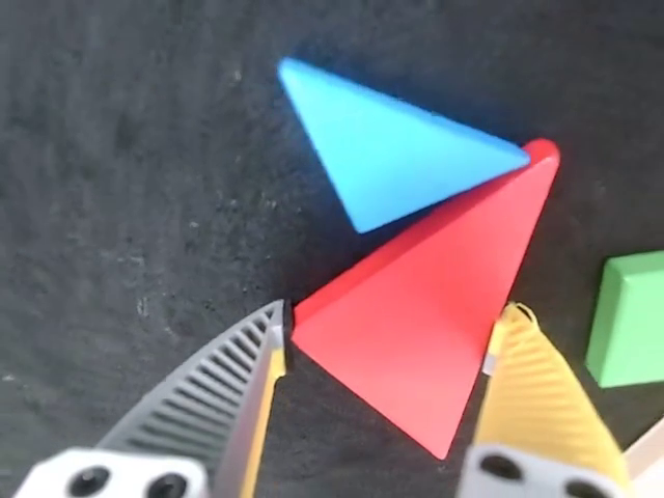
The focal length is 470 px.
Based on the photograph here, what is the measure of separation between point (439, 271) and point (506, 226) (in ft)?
0.052

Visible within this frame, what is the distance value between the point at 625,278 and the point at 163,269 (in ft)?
0.319

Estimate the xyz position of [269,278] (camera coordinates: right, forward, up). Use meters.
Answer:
(-0.011, 0.104, -0.008)

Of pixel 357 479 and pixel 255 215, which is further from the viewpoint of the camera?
pixel 357 479

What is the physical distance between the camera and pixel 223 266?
102mm

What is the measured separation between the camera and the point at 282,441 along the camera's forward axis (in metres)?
0.135

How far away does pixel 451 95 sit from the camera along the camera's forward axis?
0.273 ft

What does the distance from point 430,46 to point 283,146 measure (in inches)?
1.20

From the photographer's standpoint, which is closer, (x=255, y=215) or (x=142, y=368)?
(x=255, y=215)

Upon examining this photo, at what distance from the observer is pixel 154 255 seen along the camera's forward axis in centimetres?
10.0

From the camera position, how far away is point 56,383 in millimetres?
122

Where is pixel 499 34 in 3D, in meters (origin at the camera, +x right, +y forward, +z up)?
(0.029, 0.078, 0.034)

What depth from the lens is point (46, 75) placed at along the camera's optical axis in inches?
3.16

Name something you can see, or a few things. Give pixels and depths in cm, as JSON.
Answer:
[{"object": "green square", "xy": [629, 322], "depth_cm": 10.2}, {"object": "red triangle", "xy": [416, 310], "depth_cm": 10.2}, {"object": "light blue triangle", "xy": [393, 156], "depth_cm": 8.2}]

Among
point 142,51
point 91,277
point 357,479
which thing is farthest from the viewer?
point 357,479

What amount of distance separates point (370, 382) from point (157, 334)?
0.170 feet

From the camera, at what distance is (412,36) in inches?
3.07

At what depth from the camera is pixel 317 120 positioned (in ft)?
0.259
